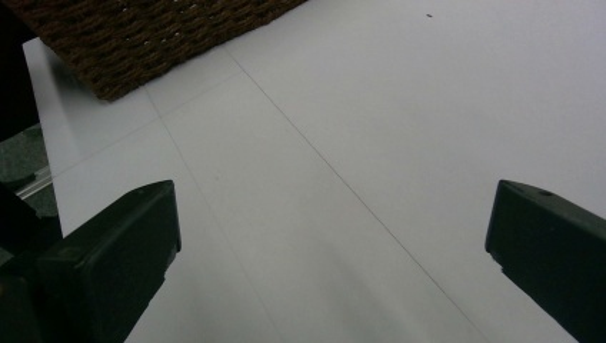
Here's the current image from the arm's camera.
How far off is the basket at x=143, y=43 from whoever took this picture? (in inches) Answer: The camera is 11 inches from the basket at x=143, y=43.
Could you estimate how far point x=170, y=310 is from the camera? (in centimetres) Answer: 20 centimetres from the camera.
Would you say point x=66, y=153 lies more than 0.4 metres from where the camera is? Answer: No
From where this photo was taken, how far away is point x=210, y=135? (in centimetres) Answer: The depth is 27 centimetres.
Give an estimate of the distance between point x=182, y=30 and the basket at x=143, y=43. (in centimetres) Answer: About 4 centimetres, straight-line.
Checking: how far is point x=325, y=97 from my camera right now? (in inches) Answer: I'd say 11 inches.
